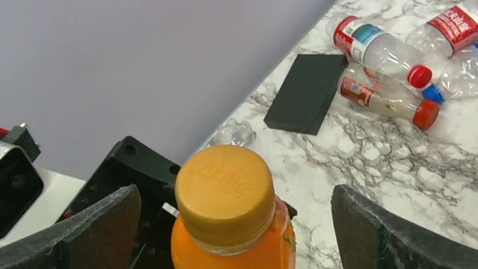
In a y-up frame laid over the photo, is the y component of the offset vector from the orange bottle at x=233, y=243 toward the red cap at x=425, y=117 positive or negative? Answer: Positive.
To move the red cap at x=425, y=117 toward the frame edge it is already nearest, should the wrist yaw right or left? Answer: Left.
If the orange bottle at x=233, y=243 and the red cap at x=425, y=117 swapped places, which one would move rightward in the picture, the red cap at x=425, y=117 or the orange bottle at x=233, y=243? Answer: The orange bottle.
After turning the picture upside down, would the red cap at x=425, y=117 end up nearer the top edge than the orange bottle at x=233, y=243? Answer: No.
